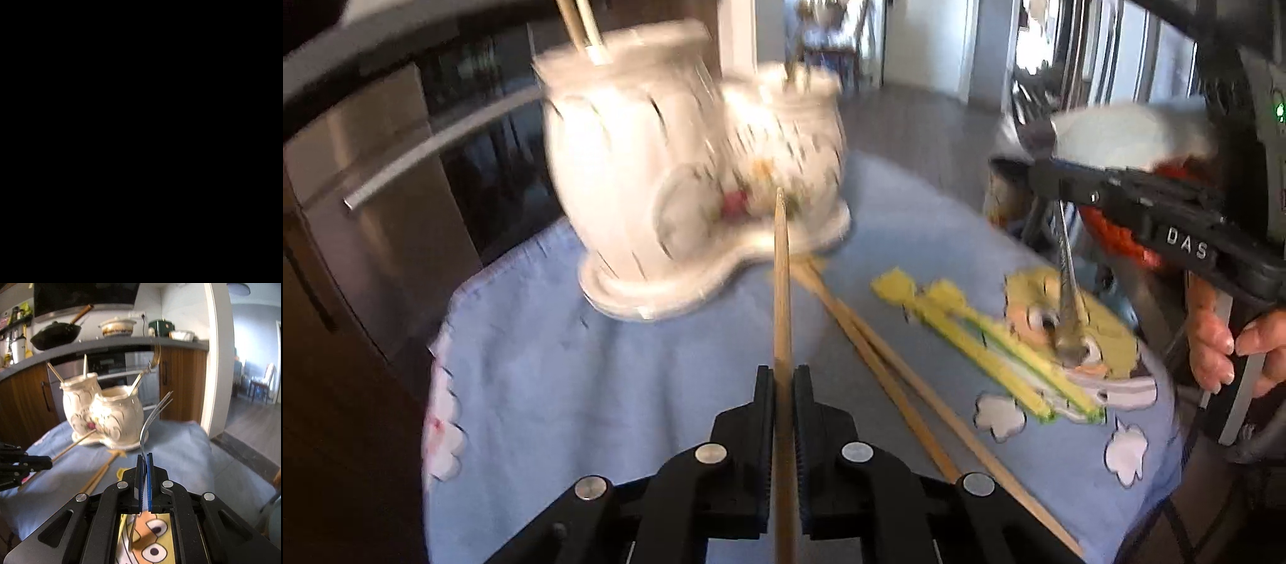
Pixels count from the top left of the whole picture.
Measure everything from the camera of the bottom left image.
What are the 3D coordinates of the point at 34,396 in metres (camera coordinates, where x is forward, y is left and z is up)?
(0.481, 0.511, 0.132)

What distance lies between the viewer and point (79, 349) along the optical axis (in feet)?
1.565

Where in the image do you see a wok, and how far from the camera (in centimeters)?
[56,335], 52.2 centimeters

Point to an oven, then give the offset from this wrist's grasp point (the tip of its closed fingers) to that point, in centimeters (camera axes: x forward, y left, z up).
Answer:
(111, 369), offset (48.3, 15.3, 30.4)

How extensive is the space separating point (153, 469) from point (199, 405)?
1.038m

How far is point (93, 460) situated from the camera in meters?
0.249

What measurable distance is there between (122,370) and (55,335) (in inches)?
18.77

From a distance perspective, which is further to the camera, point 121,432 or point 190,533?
point 121,432

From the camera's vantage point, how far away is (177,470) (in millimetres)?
213

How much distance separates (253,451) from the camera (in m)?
0.834

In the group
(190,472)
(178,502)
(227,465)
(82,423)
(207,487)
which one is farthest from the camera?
(227,465)

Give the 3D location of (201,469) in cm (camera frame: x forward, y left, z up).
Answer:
(20.7, -10.7, -8.0)

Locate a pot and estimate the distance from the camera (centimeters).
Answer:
[117,326], 68.5 centimeters

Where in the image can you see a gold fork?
[145,371]

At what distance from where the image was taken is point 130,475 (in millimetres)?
95

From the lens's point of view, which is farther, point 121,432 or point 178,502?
point 121,432

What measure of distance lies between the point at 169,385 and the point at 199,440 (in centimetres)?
59.3

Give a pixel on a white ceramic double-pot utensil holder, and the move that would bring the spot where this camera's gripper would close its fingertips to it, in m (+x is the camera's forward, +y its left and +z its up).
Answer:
[104,417], offset (0.097, 0.068, 0.050)

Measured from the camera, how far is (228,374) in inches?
33.91

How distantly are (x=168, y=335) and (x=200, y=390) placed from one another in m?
0.568

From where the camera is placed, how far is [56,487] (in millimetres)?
185

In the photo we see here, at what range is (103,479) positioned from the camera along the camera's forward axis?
20.8cm

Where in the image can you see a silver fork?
(156, 413)
